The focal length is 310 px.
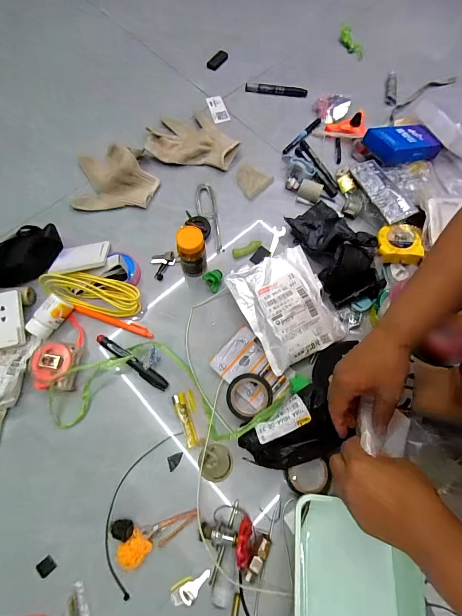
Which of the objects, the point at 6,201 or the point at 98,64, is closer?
the point at 6,201

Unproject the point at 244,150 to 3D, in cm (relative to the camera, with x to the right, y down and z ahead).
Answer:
(2.7, -32.1, 63.7)

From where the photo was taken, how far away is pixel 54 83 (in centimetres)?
73.2

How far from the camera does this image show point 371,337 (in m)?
0.351

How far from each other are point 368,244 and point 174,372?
1.268ft

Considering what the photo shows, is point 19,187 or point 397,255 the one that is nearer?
point 397,255

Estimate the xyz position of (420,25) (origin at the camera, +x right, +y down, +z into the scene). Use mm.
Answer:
(591, -882, 976)

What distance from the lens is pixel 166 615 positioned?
0.385 meters

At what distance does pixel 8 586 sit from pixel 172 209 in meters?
0.599

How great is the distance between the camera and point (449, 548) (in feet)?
0.812

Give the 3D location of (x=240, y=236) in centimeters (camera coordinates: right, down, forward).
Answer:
(1.8, -13.1, 57.2)

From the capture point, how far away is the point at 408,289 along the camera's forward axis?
334mm

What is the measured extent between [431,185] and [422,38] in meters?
0.838

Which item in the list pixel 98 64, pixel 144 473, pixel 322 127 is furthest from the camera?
pixel 98 64

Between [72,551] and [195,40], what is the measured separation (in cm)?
105.5

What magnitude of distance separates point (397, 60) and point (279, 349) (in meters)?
1.191

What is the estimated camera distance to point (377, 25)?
0.935 metres

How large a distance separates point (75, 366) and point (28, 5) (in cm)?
82.4

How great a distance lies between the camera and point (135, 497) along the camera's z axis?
421mm

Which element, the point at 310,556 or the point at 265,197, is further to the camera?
the point at 265,197

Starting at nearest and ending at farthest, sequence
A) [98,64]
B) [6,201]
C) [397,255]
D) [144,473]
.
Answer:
[144,473], [397,255], [6,201], [98,64]

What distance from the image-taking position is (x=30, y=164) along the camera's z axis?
64.3 cm

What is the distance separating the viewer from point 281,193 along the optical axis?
0.617 metres
